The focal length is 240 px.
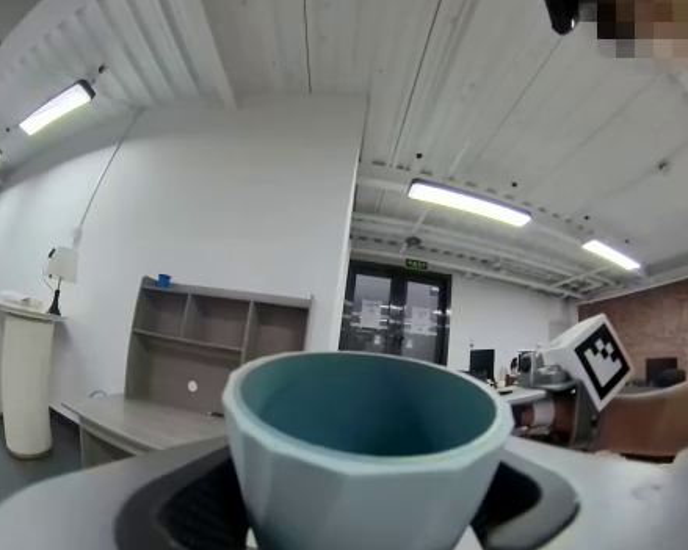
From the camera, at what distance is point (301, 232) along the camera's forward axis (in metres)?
1.23

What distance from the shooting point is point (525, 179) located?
1.98 metres

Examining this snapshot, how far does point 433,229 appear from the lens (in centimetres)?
292.7

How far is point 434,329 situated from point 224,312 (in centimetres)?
350.9

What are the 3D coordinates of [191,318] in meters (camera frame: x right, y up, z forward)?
(-0.702, -0.178, 0.974)

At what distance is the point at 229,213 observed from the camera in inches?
49.51

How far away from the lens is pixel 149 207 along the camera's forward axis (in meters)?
1.27

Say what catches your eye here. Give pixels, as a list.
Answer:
- teal cup (365, 480)

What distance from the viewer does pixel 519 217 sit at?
6.213 feet

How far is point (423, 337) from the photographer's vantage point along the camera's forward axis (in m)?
3.72

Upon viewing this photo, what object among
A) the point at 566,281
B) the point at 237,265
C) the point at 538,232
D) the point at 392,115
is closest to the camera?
the point at 237,265

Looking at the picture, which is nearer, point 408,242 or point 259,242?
point 259,242

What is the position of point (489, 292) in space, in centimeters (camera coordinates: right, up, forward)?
(263.9, -23.2, 388.1)

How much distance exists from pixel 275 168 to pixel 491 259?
370.0cm

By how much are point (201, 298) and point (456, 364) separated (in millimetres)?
3764

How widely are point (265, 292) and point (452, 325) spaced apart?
3.44m

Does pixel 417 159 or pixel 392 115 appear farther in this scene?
pixel 417 159

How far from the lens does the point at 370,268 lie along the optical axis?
4056 mm
